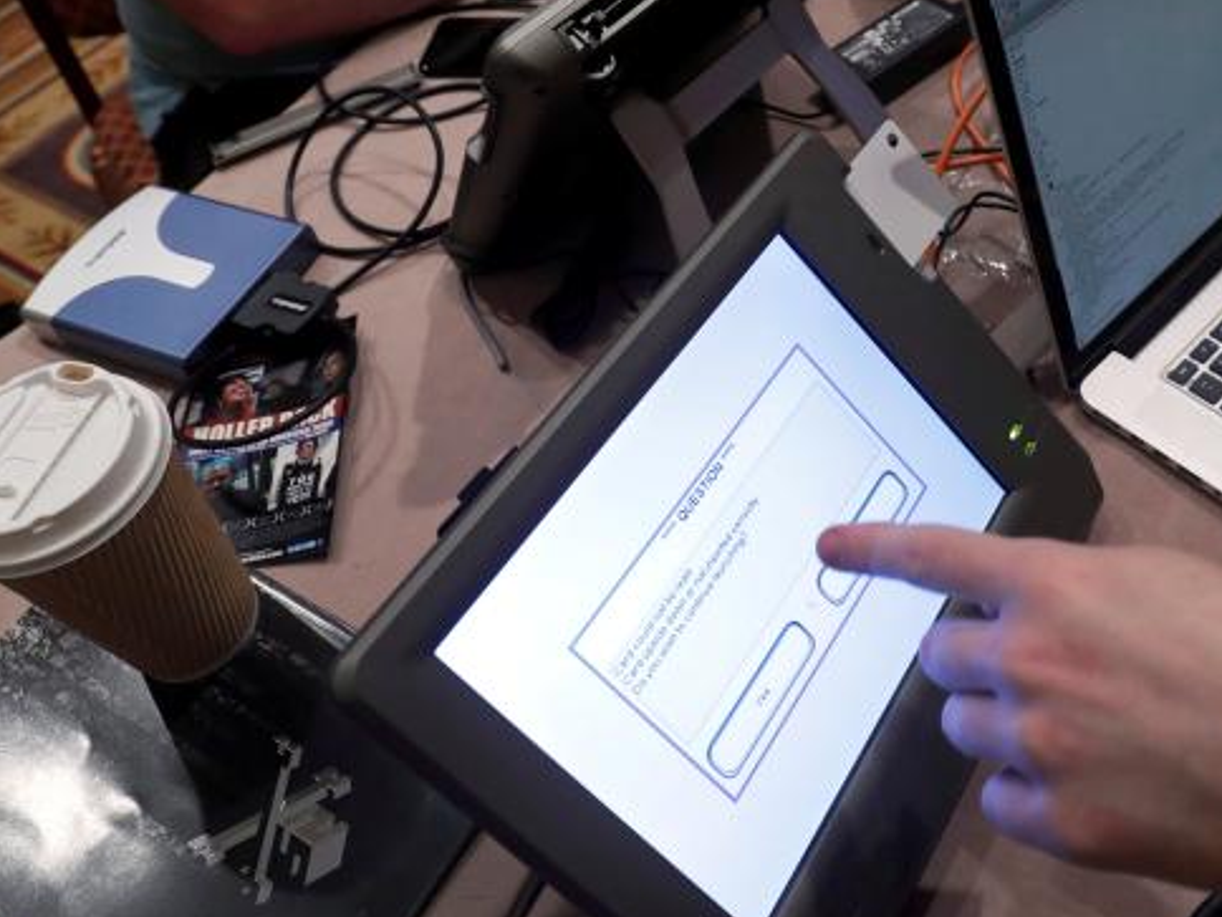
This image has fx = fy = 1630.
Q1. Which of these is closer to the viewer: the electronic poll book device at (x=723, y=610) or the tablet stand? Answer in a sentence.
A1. That's the electronic poll book device.

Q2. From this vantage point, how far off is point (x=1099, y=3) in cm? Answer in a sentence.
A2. It's roughly 66.2 cm from the lens.

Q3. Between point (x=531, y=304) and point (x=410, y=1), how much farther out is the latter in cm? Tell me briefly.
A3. Roughly 17.9 cm.

